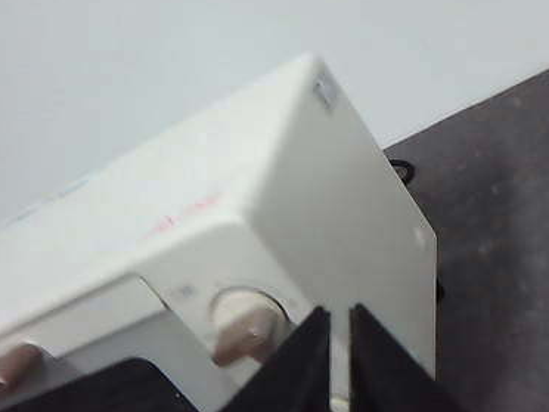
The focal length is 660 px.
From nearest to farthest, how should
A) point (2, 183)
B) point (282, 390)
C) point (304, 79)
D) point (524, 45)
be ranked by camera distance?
1. point (282, 390)
2. point (304, 79)
3. point (524, 45)
4. point (2, 183)

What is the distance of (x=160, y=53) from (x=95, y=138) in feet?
0.495

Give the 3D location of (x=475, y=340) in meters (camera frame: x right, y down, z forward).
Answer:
(0.134, 0.090, 0.440)

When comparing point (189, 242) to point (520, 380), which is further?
point (520, 380)

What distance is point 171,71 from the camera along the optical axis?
2.564ft

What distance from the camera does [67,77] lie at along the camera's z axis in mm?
813

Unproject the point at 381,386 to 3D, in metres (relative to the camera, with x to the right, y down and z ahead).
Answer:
(0.014, 0.024, 0.089)

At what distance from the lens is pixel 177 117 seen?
2.671ft

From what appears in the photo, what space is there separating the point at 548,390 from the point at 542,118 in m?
0.323

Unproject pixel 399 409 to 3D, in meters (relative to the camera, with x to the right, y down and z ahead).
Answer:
(0.015, 0.025, 0.082)

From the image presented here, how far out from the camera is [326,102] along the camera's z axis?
16.56 inches

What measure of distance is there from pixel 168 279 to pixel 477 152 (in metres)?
0.419

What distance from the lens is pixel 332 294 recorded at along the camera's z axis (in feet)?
1.049

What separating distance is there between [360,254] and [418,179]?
0.322 meters

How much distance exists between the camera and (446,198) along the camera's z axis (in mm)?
609

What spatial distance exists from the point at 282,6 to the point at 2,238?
0.369 meters

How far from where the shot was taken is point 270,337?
0.299 meters

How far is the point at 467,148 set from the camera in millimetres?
661

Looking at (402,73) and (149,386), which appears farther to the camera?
(402,73)

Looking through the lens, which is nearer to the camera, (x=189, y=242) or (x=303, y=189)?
(x=189, y=242)

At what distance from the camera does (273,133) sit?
347 mm

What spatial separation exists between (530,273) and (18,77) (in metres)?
0.642

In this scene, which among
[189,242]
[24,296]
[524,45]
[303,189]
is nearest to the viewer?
[189,242]
